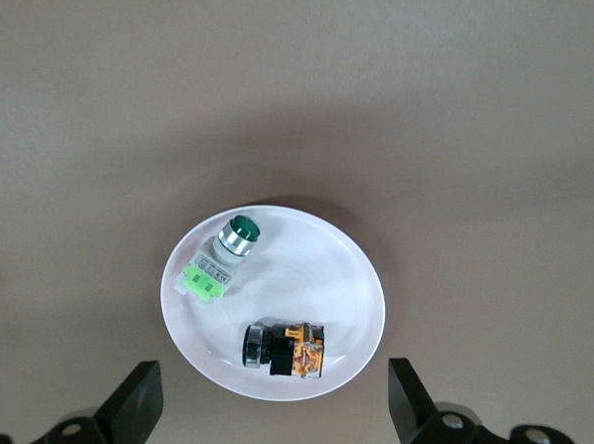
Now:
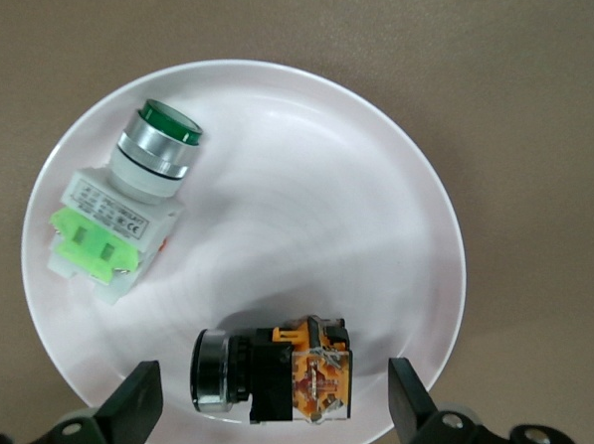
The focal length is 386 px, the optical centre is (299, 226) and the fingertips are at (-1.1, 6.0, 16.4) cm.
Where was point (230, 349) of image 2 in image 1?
[263, 337]
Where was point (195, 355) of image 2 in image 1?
[245, 338]
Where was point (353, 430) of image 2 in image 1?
[322, 384]
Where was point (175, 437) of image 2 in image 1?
[229, 378]
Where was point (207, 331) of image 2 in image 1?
[251, 326]
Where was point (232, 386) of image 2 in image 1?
[263, 356]
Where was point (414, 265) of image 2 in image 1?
[362, 302]
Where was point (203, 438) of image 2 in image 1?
[243, 380]
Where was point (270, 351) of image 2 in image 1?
[283, 341]
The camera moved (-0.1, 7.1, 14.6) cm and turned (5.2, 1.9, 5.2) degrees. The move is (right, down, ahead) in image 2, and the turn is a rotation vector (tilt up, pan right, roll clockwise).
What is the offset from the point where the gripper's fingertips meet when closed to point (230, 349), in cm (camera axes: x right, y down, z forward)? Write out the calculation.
Match in image 1: (263, 337)
Lens distortion: small
Corrected for the turn = (263, 337) rotated by (-5.2, -1.9, -5.2) degrees = (261, 380)
Disparity in x = 261 - 230 = 31 px
Pixels from centre = 261 - 299 = -38 px
Depth = (focal length * move right - pixels from centre * move ahead) / disparity = (386 * (-0.1) - (-38) * 14.6) / 31 = (-38.6 - (-554.8)) / 31 = 516.2 / 31 = 16.7 cm
Right of the camera = (x - centre x) * depth / focal length = (230 - 299) * 16.7 / 386 = -3.0 cm
Down from the camera = (y - centre y) * depth / focal length = (349 - 226) * 16.7 / 386 = 5.3 cm
From the fingertips = (right, down, depth) - fingertips = (-3.0, 5.3, 16.7) - (-1.1, 6.0, 16.4) = (-1.9, -0.7, 0.3) cm
Between the fingers? yes
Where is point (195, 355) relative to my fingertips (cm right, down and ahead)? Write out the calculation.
Match in image 1: (245, 338)
Lens distortion: small
Corrected for the turn = (245, 338) rotated by (-5.2, -1.9, -5.2) degrees = (242, 383)
Disparity in x = 242 - 195 = 47 px
Pixels from centre = 242 - 299 = -57 px
Depth = (focal length * move right - pixels from centre * move ahead) / disparity = (386 * (-0.1) - (-57) * 14.6) / 47 = (-38.6 - (-832.2)) / 47 = 793.6 / 47 = 16.9 cm
Right of the camera = (x - centre x) * depth / focal length = (195 - 299) * 16.9 / 386 = -4.6 cm
Down from the camera = (y - centre y) * depth / focal length = (355 - 226) * 16.9 / 386 = 5.6 cm
From the fingertips = (right, down, depth) - fingertips = (-4.6, 5.6, 16.9) - (-1.1, 6.0, 16.4) = (-3.5, -0.4, 0.5) cm
Between the fingers? maybe
